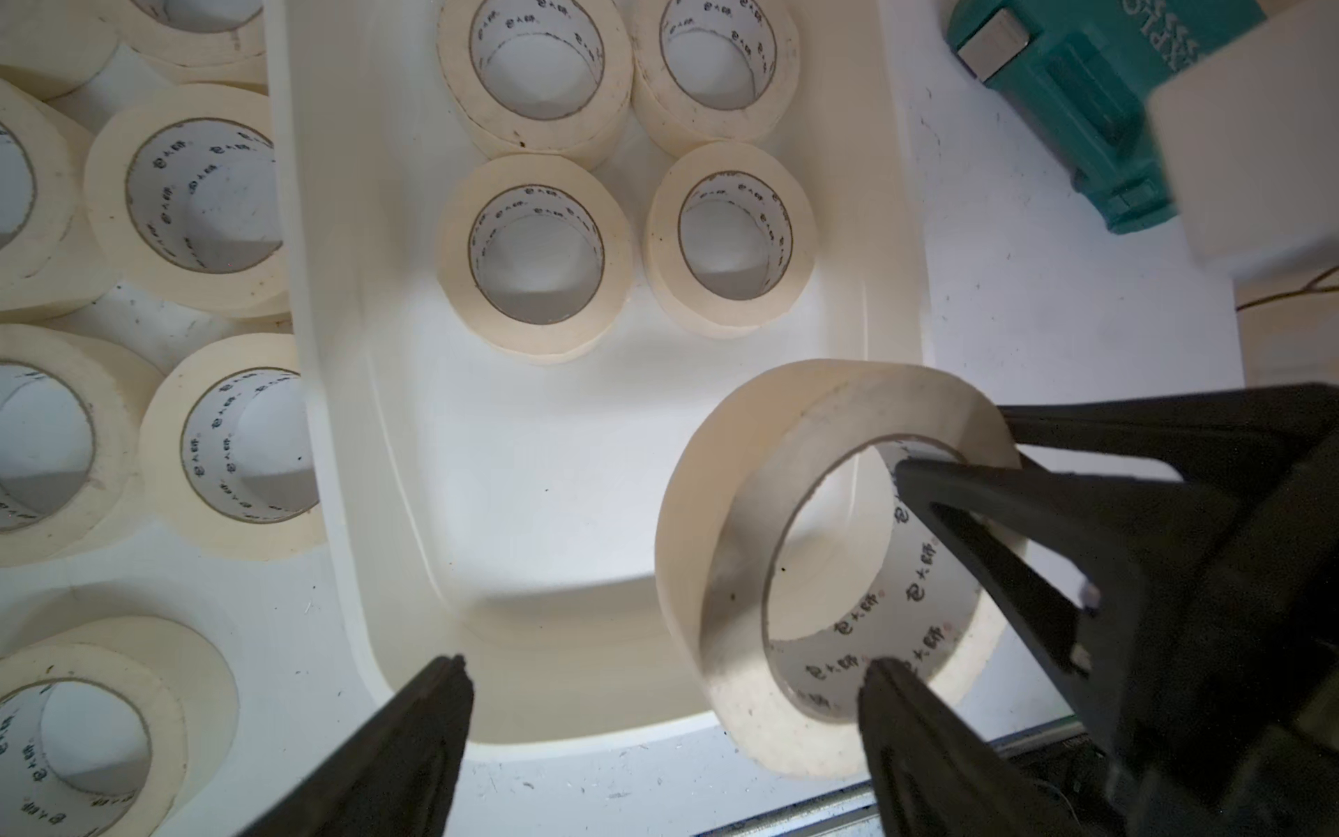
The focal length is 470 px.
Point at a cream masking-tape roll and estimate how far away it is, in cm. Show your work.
Pixel: (722, 303)
Endpoints: (649, 280), (806, 197)
Span in pixels = sqrt((806 - 649)**2 + (280 - 197)**2) = 178 px
Physical span ~ 12.1 cm
Depth = focal length * physical span / span in pixels = 470 * 12.1 / 178 = 31.9 cm
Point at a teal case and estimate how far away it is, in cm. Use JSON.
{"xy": [1104, 50], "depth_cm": 35.6}
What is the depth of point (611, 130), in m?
0.298
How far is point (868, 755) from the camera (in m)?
0.093
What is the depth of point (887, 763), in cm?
8.5
